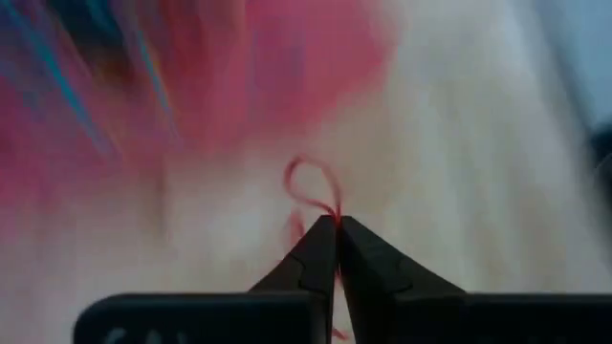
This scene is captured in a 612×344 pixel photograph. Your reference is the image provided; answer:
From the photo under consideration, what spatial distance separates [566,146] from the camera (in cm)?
24.7

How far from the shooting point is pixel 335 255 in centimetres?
7.6

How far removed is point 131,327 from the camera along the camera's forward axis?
0.035 m

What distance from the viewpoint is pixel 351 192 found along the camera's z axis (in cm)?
17.7

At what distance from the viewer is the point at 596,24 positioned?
31.0 cm

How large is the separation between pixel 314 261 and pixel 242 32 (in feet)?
0.515

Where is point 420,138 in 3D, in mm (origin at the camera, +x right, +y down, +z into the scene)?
(73, -24, 202)

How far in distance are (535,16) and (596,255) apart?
21.3cm

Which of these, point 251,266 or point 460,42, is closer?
point 251,266

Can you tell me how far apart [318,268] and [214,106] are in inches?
4.92

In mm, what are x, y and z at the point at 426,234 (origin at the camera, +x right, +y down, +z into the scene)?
(70, 36, 185)

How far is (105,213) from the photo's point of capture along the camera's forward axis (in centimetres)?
13.7

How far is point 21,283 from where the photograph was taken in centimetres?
12.2

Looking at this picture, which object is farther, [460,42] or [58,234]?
[460,42]

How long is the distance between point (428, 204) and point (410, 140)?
0.138 ft

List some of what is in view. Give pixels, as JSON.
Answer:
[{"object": "red rubber band", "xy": [311, 182]}]

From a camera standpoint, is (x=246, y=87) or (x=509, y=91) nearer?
(x=246, y=87)

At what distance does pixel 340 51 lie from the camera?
0.658 feet
